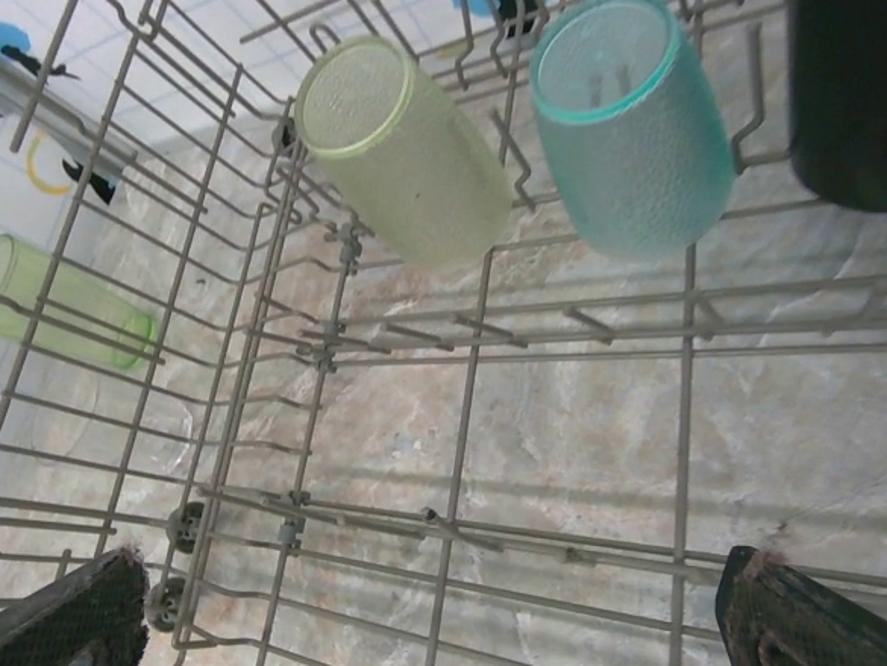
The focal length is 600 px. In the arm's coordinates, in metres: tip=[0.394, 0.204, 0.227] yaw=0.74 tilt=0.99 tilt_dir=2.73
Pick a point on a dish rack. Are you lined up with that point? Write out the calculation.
Dish rack: pixel (725, 314)
Going straight down, the gripper lands at: (683, 611)
Error right in the image ≈ 0.043 m
Error up in the image ≈ 0.137 m
Image right, in the arm's axes = (cos(yaw), sin(yaw)) = (cos(0.74), sin(0.74)) = (0.738, 0.674)
Image up, in the arm's axes = (-sin(yaw), cos(yaw)) = (-0.674, 0.738)
Move = error right · image right + error up · image up = 0.043 · (0.738, 0.674) + 0.137 · (-0.674, 0.738) = (-0.061, 0.130) m
New position = tip + move = (0.394, 0.204) + (-0.061, 0.130) = (0.333, 0.334) m
Length of the move = √((-0.061)² + 0.130²) = 0.144 m
Lined up (within 0.02 m)? 0.144 ≥ 0.02, so no
